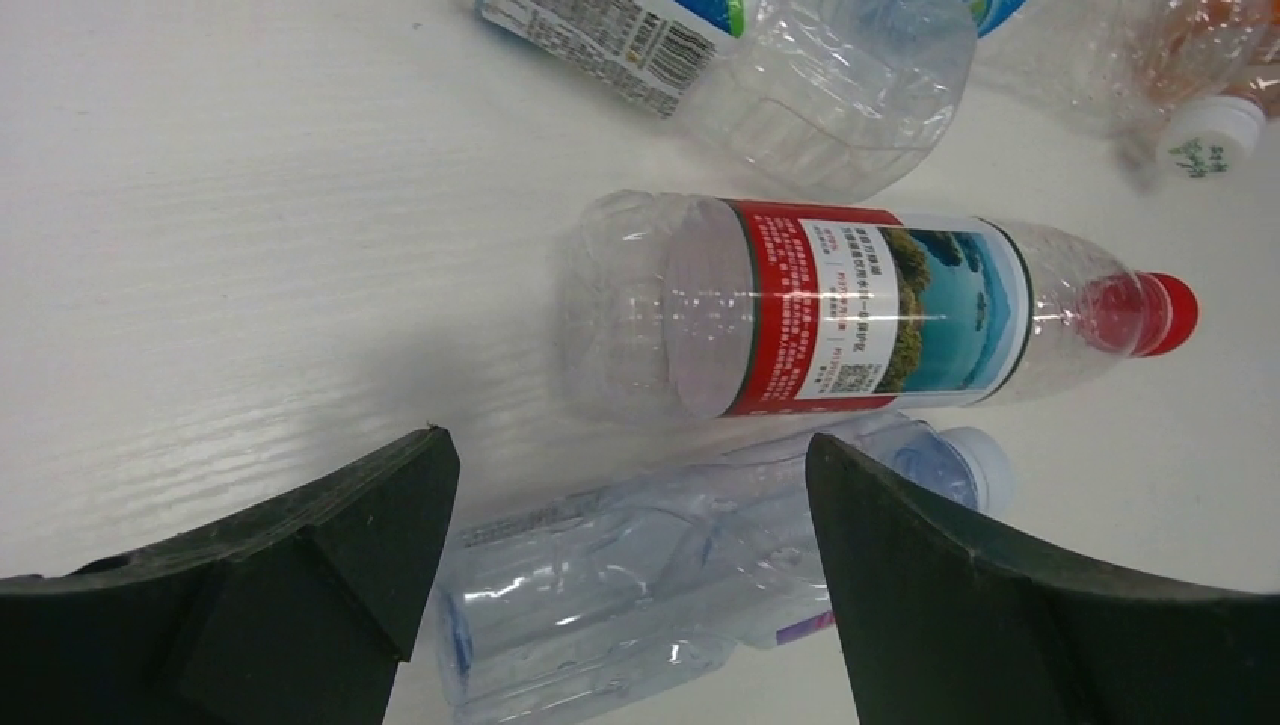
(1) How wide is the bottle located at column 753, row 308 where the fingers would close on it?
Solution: ~5.7 cm
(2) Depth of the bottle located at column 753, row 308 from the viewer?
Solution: ~16.3 cm
